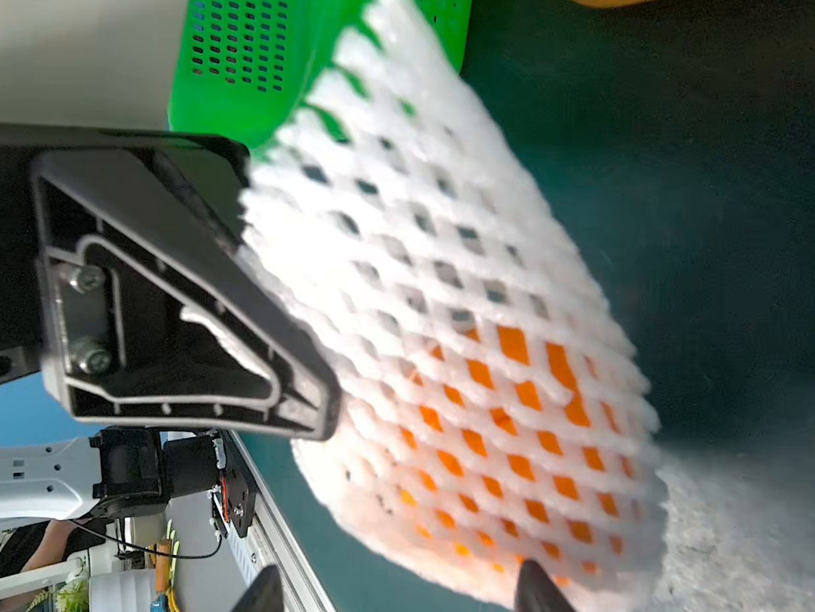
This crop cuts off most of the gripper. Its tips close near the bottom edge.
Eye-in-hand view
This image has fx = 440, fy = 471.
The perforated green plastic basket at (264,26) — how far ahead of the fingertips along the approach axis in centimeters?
37.1
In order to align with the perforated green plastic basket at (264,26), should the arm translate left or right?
left
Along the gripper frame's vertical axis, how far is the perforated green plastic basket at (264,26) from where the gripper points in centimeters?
14.5 up
